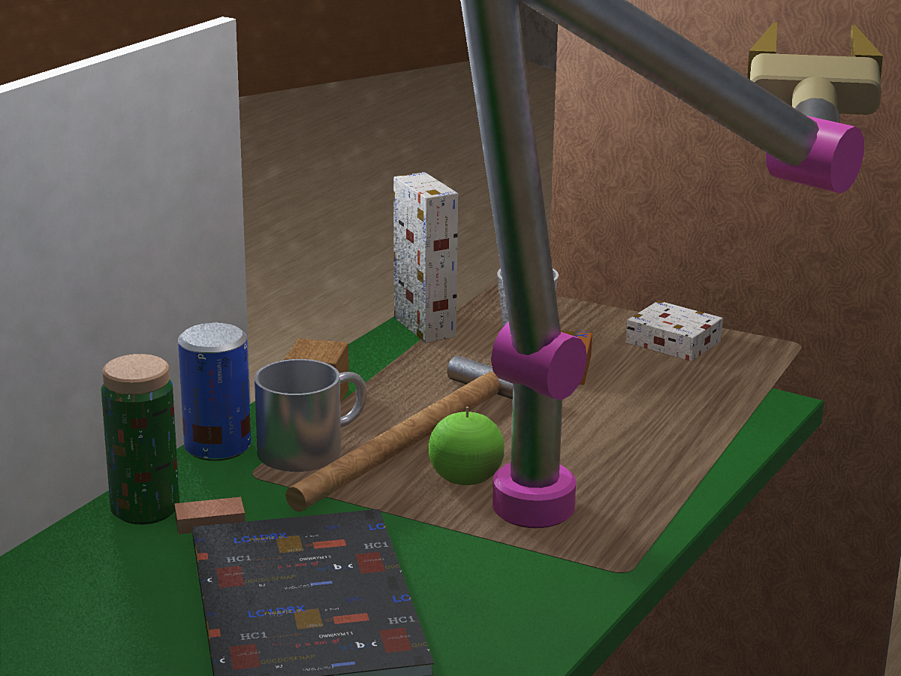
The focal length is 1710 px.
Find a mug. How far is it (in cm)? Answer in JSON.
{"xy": [302, 417], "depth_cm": 162.8}
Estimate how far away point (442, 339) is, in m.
1.942
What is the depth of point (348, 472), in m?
1.612
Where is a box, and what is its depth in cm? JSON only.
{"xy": [674, 330], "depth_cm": 190.0}
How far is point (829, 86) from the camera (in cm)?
157.0
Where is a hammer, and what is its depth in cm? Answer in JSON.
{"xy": [402, 433], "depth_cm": 167.7}
